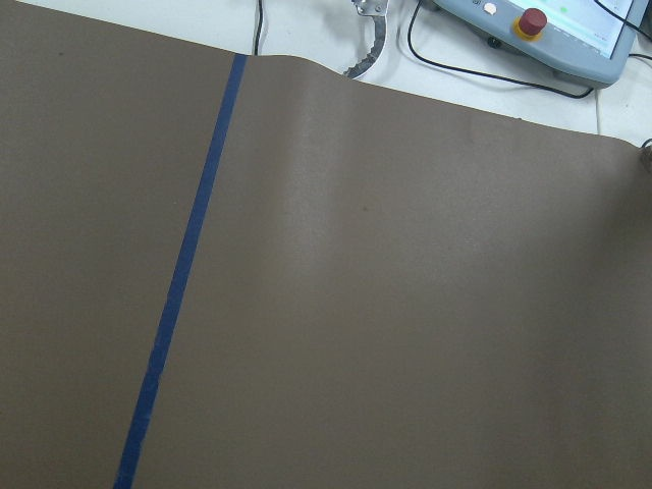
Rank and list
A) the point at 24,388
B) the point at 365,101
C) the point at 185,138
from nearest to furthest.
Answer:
1. the point at 24,388
2. the point at 185,138
3. the point at 365,101

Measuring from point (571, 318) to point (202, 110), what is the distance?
324 mm

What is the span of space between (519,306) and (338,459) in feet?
0.567

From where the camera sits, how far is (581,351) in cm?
35.0

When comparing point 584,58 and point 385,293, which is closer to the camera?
point 385,293

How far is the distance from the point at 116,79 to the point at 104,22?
0.187 feet

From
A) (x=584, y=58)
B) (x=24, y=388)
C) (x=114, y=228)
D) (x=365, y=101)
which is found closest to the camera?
(x=24, y=388)

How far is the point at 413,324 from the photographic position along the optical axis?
13.28 inches

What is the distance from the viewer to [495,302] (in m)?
0.353

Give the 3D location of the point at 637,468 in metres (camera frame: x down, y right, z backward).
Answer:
(0.154, 0.216, -0.327)

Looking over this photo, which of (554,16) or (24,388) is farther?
(554,16)

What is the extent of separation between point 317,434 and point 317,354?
0.051 m

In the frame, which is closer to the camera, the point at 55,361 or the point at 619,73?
the point at 55,361

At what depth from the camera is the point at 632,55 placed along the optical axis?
2.006 feet

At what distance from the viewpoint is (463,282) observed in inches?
13.95

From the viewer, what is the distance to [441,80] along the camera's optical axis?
1.821 feet

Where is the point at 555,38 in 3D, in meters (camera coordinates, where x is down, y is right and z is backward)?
(-0.247, 0.271, -0.558)

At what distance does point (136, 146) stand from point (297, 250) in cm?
14.3

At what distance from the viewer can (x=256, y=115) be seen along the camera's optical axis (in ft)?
1.228

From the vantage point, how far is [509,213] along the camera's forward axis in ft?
1.250

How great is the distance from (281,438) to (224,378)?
2.06 inches

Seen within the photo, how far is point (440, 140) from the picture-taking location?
0.394 metres

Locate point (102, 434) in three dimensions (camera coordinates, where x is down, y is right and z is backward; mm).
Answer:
(112, -134, -284)
